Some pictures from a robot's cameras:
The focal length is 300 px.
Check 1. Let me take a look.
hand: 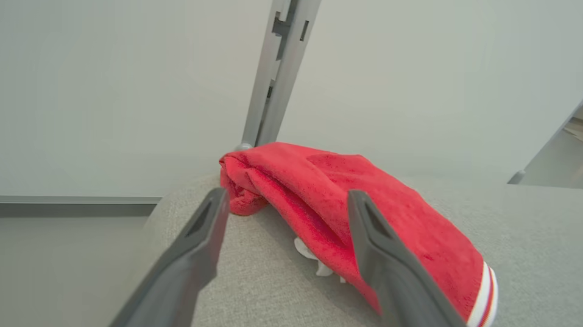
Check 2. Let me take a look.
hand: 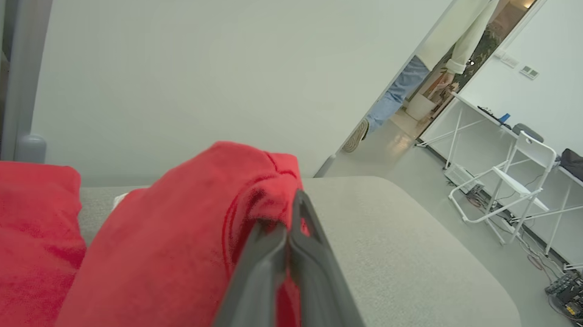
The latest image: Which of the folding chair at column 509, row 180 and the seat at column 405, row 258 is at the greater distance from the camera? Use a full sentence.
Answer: Between the folding chair at column 509, row 180 and the seat at column 405, row 258, the more distant from the lens is the folding chair.
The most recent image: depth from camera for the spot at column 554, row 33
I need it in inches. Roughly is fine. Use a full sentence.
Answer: The camera is separated from the spot at column 554, row 33 by 117 inches.
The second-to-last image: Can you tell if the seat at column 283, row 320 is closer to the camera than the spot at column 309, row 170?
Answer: yes
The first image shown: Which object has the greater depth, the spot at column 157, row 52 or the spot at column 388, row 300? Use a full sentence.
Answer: For the spot at column 157, row 52 versus the spot at column 388, row 300, the deeper object is the spot at column 157, row 52.
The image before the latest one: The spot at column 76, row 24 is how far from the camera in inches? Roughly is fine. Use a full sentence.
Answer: The depth of the spot at column 76, row 24 is 17 inches.
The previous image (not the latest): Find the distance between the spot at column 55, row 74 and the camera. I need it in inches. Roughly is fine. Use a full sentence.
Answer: The z-distance from the camera to the spot at column 55, row 74 is 18 inches.
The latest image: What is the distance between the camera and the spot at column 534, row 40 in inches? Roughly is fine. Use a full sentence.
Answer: In camera coordinates, the spot at column 534, row 40 has a depth of 121 inches.
